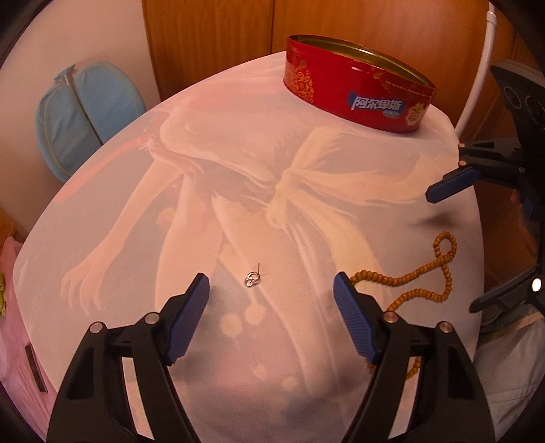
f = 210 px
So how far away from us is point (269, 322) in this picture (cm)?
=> Roughly 11.6 cm
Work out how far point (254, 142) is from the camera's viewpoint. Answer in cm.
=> Roughly 20.0 cm
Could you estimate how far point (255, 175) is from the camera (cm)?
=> Roughly 17.6 cm
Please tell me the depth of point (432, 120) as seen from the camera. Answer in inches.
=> Roughly 11.5 in
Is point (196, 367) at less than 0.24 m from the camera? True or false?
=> True
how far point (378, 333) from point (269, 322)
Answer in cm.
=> Roughly 6.9 cm
